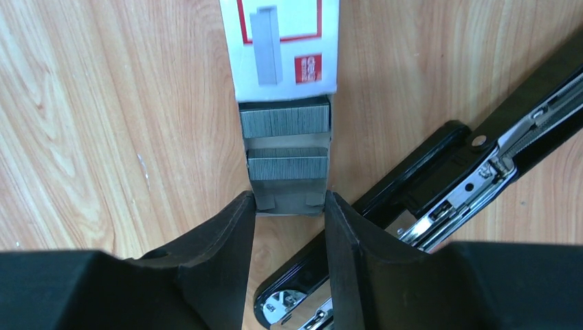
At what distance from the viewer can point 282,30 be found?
0.323ft

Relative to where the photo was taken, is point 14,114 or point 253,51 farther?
point 14,114

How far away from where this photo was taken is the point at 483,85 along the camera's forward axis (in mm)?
139

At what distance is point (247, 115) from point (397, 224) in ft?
0.267

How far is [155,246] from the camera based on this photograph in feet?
0.527

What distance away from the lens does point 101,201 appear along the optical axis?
5.97 inches

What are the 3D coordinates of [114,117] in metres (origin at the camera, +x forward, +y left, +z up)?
(0.139, 0.082, 0.022)

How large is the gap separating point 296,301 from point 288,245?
29mm

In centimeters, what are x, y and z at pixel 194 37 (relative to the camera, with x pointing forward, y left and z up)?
(12.9, 4.1, 5.5)

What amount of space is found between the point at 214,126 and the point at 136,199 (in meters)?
0.058

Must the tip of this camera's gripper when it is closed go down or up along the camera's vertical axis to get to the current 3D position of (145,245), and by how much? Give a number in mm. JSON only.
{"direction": "down", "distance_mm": 27}

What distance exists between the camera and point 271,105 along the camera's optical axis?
4.55 inches

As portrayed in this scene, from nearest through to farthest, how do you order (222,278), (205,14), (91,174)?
(222,278), (205,14), (91,174)

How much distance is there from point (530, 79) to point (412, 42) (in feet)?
0.174

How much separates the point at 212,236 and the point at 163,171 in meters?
0.074

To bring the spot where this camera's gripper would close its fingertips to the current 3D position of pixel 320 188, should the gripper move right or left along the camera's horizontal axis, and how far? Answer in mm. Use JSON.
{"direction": "right", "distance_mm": 21}

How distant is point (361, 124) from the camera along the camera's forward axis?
5.63 inches

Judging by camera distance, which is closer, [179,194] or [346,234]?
[346,234]

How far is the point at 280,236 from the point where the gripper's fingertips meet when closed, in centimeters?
2.5

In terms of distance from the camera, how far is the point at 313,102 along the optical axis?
0.115 meters

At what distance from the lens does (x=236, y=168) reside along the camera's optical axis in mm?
148

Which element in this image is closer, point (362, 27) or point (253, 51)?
point (253, 51)

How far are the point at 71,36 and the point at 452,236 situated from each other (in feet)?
0.699

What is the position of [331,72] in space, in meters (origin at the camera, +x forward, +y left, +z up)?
(0.108, -0.016, 0.033)

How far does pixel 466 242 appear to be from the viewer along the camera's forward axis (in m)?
0.035

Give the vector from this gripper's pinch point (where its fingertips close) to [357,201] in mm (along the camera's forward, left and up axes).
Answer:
(3, -41, -2)

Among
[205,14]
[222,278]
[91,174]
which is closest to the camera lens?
[222,278]
